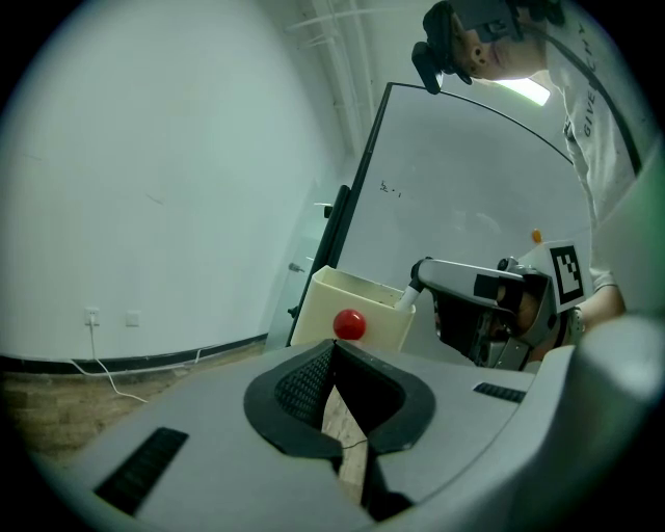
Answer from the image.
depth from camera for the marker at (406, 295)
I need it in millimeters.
151 millimeters
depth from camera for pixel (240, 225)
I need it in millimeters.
1236 millimeters
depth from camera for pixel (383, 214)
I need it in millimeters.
276 millimeters
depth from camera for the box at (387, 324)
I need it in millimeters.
145 millimeters
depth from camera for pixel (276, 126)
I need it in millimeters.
1184 millimeters
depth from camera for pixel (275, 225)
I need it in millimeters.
1662 millimeters
